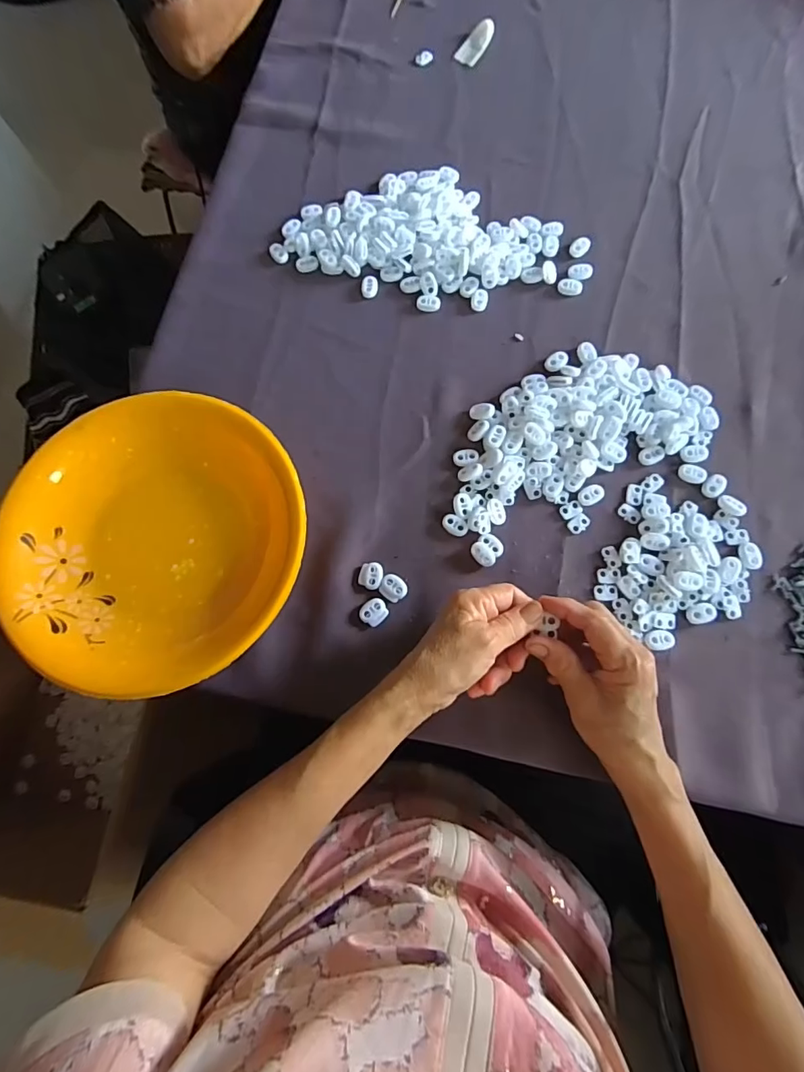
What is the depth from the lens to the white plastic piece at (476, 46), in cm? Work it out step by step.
Edges: (493, 20), (460, 64)
Real size across the line of sight ≈ 6.3 cm
Size in the image = √((493 - 460)² + (64 - 20)²) = 55 px
Focal length ≈ 500 px
Distance = focal length · real size / size in the image = 500 · 6.3 / 55 = 57.3 cm
